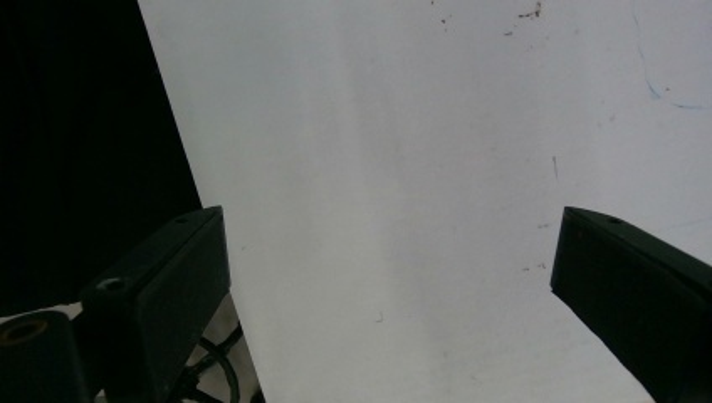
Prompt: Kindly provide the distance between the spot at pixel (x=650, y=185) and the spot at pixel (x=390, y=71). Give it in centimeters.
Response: Around 18.3 centimetres.

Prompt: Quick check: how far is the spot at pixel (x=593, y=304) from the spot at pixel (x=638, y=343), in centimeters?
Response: Looks like 1.3 centimetres.

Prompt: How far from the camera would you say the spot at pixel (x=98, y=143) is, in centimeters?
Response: Estimated at 34.5 centimetres.

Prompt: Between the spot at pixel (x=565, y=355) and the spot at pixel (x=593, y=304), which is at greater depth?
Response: The spot at pixel (x=565, y=355) is deeper.

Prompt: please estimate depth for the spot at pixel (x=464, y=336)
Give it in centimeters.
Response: Somewhere near 25.7 centimetres.

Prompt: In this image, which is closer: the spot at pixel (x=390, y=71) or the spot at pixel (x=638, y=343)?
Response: The spot at pixel (x=638, y=343) sits closer.

